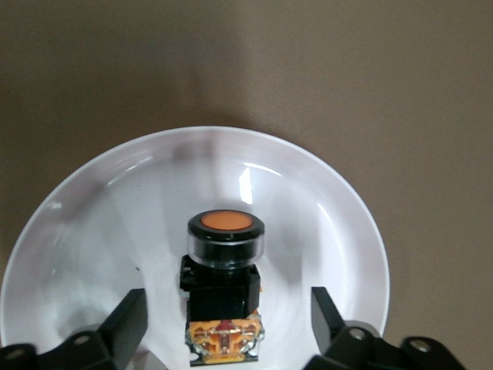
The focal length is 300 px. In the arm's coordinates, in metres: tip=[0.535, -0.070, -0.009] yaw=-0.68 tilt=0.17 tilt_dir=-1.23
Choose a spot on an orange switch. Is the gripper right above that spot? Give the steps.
Orange switch: at (224, 289)
Where the gripper would land: (228, 294)
Offset right in the picture ≈ -0.004 m
Offset up in the picture ≈ 0.022 m
Picture right, in the arm's axes = (cos(yaw), sin(yaw)) = (cos(-0.68), sin(-0.68)) = (0.778, -0.629)
Picture up, in the arm's axes = (-sin(yaw), cos(yaw)) = (0.629, 0.778)
Move = offset right * picture right + offset up * picture up = -0.004 * (0.778, -0.629) + 0.022 * (0.629, 0.778) = (0.011, 0.020) m
Goal = tip + move = (0.535, -0.070) + (0.011, 0.020) = (0.546, -0.050) m
Length of the move = sqrt(0.011^2 + 0.020^2) = 0.023 m
Lined up (within 0.02 m)? 0.023 >= 0.02, so no
